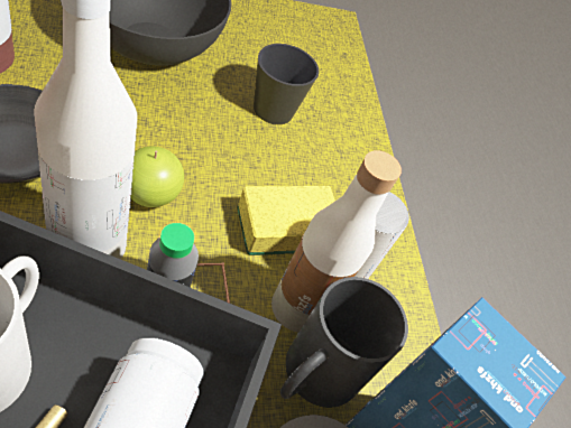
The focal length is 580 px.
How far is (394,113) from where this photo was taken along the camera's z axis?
6.556 feet

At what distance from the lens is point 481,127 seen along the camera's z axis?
208.4 cm

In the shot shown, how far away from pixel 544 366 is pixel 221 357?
29.1 centimetres

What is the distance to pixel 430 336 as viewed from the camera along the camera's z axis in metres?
0.64

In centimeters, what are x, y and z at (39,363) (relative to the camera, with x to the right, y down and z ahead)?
(-21.7, 13.2, 51.3)

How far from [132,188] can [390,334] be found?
30.0 cm

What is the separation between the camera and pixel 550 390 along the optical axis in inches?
15.35

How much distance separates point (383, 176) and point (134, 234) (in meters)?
0.30

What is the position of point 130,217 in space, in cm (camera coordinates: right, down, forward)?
(-16.8, 0.4, 63.2)

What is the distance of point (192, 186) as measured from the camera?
68.0 centimetres

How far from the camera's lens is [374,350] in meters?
0.56

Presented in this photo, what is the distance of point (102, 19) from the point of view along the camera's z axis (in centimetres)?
38.3

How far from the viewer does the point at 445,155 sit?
1939mm
